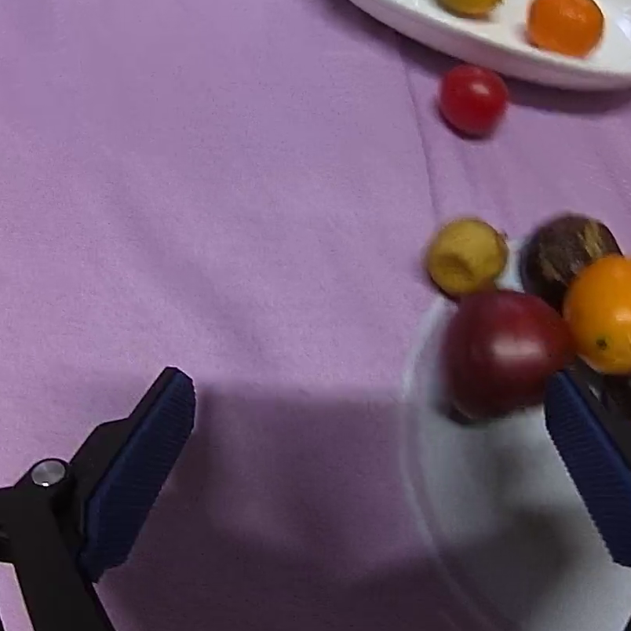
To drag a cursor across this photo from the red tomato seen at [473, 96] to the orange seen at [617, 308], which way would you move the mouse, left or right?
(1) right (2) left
1
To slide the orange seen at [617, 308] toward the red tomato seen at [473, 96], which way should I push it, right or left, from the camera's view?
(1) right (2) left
2
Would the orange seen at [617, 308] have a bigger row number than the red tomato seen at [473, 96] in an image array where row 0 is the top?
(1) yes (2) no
1
